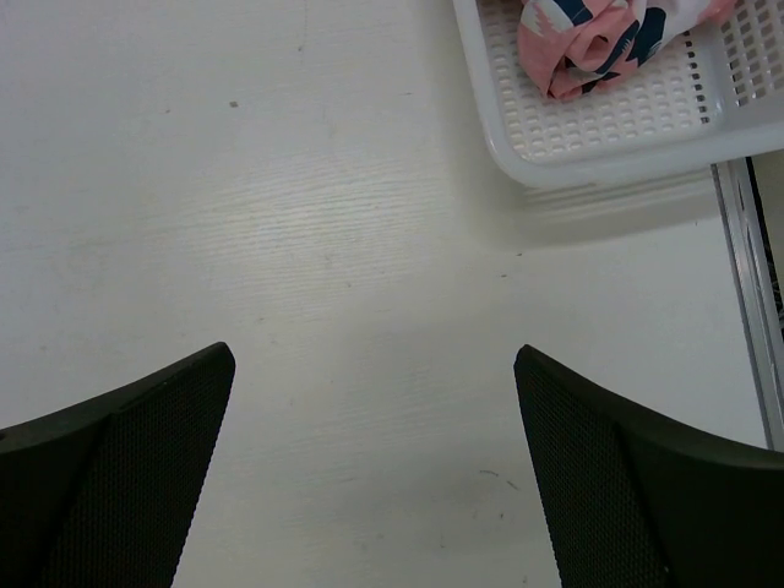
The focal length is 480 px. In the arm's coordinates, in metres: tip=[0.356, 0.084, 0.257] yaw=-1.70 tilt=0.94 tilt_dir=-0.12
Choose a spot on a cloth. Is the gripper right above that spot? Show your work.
Cloth: at (581, 45)
Spot straight below the gripper: (388, 338)
Gap right in the image ≈ 0.136 m
Gap up in the image ≈ 0.207 m
Image right, in the arm's axes = (cos(yaw), sin(yaw)) = (cos(-1.70), sin(-1.70)) = (-0.129, -0.992)
Image up, in the arm's axes = (-sin(yaw), cos(yaw)) = (0.992, -0.129)
Move = gap right * image right + gap up * image up = 0.136 * (-0.129, -0.992) + 0.207 * (0.992, -0.129) = (0.188, -0.162) m
New position = tip + move = (0.356, 0.084) + (0.188, -0.162) = (0.544, -0.078) m
Length of the move = sqrt(0.188^2 + (-0.162)^2) = 0.248 m
Lined up (within 0.02 m)? 0.248 >= 0.02, so no
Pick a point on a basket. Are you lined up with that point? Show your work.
Basket: at (703, 104)
Spot straight below the gripper: (388, 338)
Gap right in the image ≈ 0.263 m
Gap up in the image ≈ 0.196 m
Image right, in the arm's axes = (cos(yaw), sin(yaw)) = (cos(-1.70), sin(-1.70)) = (-0.129, -0.992)
Image up, in the arm's axes = (-sin(yaw), cos(yaw)) = (0.992, -0.129)
Move = gap right * image right + gap up * image up = 0.263 * (-0.129, -0.992) + 0.196 * (0.992, -0.129) = (0.161, -0.286) m
New position = tip + move = (0.356, 0.084) + (0.161, -0.286) = (0.517, -0.202) m
Length of the move = sqrt(0.161^2 + (-0.286)^2) = 0.328 m
Lined up (within 0.02 m)? 0.328 >= 0.02, so no
